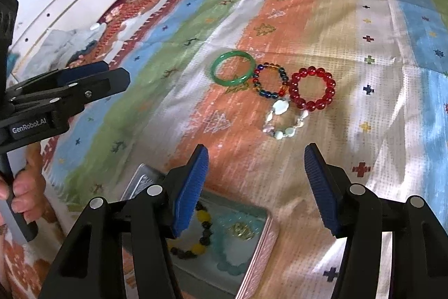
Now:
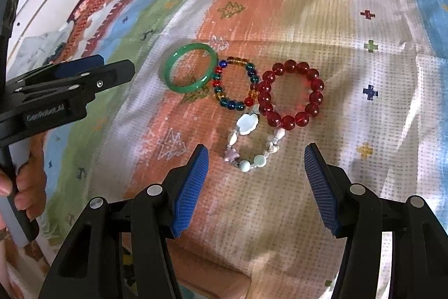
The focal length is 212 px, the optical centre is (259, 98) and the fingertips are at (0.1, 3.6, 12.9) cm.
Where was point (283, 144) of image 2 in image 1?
[307, 121]
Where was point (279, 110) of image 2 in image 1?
[304, 98]
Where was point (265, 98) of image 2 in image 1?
[294, 90]
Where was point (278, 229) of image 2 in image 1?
[304, 181]
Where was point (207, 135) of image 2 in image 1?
[248, 115]
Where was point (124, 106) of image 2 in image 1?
[171, 93]
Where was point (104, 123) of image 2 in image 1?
[149, 105]
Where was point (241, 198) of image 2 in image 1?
[275, 158]
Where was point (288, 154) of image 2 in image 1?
[310, 128]
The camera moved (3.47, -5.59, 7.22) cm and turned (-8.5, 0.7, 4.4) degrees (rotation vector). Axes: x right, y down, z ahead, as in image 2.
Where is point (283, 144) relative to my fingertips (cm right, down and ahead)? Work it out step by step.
Match in image 1: (307, 121)
Lens distortion: small
Without the rotation = (307, 121) rotated by (8.5, -0.7, -4.4) degrees = (305, 86)
Disparity in y = 86 - 144 = -58 px
Pixels from centre = 86 - 98 = -12 px
Depth = (focal length * move down - pixels from centre * move ahead) / disparity = (212 * (-5.59) - (-12) * 7.22) / (-58) = (-1185.08 - (-86.64)) / (-58) = -1098.44 / (-58) = 18.9 cm
Right of the camera = (x - centre x) * depth / focal length = (283 - 259) * 18.9 / 212 = 2.1 cm
Down from the camera = (y - centre y) * depth / focal length = (144 - 98) * 18.9 / 212 = 4.1 cm
From the fingertips = (right, down, depth) - fingertips = (2.1, 4.1, 18.9) - (0.1, 3.6, 12.9) = (2.0, 0.5, 6.0) cm
Would the fingertips close on that exact spot? no
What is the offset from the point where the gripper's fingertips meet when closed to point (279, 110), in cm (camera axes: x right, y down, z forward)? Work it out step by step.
Match in image 1: (304, 98)
Lens distortion: small
Without the rotation = (304, 98) rotated by (8.5, -0.7, -4.4) degrees = (300, 63)
Disparity in y = 63 - 110 = -47 px
Pixels from centre = 63 - 98 = -35 px
Depth = (focal length * move down - pixels from centre * move ahead) / disparity = (212 * (-5.59) - (-35) * 7.22) / (-47) = (-1185.08 - (-252.7)) / (-47) = -932.38 / (-47) = 19.8 cm
Right of the camera = (x - centre x) * depth / focal length = (279 - 259) * 19.8 / 212 = 1.9 cm
Down from the camera = (y - centre y) * depth / focal length = (110 - 98) * 19.8 / 212 = 1.1 cm
From the fingertips = (right, down, depth) - fingertips = (1.9, 1.1, 19.8) - (0.1, 3.6, 12.9) = (1.8, -2.5, 6.9) cm
Would the fingertips close on that exact spot? no
